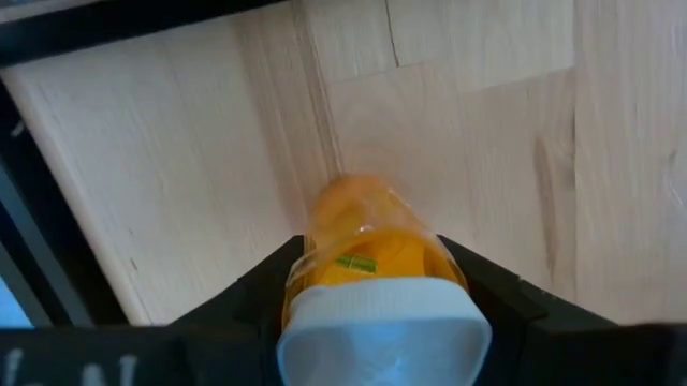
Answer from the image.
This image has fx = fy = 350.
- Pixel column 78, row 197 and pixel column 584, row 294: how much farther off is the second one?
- Around 4.4 centimeters
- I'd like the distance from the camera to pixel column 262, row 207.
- Around 13.1 centimeters
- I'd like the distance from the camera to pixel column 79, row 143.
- Around 11.6 centimeters
